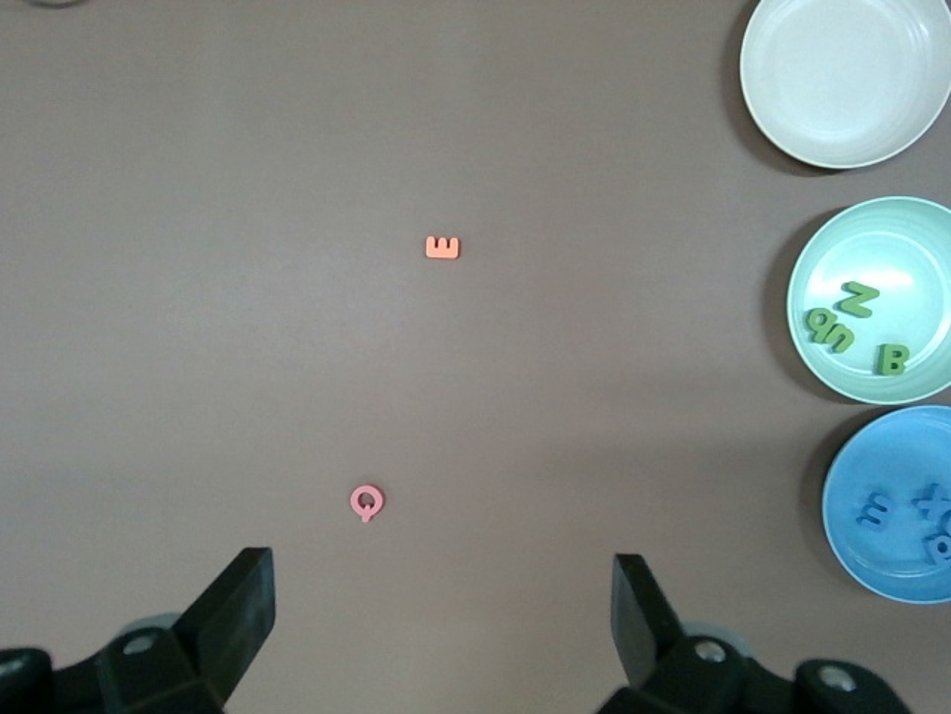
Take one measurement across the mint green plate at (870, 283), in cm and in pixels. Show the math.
Physical span ~ 19.1 cm
Edges: (869, 201), (869, 402)
Span in pixels = 402 - 201 = 201 px
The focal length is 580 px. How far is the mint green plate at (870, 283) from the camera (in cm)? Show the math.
Distance = focal length * physical span / span in pixels = 580 * 19.1 / 201 = 55.1 cm
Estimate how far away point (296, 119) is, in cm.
57.7
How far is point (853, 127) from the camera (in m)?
0.556
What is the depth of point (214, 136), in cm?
58.0
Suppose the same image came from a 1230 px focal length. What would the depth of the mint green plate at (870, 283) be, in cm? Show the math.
Distance = focal length * physical span / span in pixels = 1230 * 19.1 / 201 = 116.9 cm
